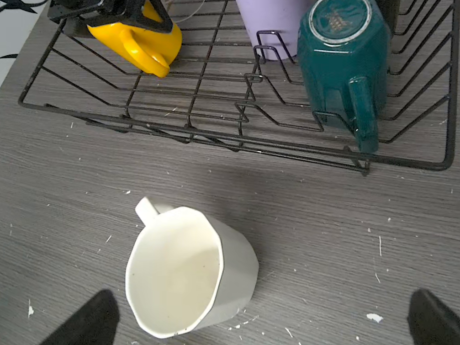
Quick one: depth of the white mug at (191, 268)?
Roughly 30.0 cm.
how far do my fingers have to go to hit the dark-green mug at (343, 28), each way
Right by 5.4 cm, up by 4.9 cm, forward by 17.1 cm.
In this wrist-cam shot, is the white mug at (191, 268) on the left or the right side of the fingers?
Left.
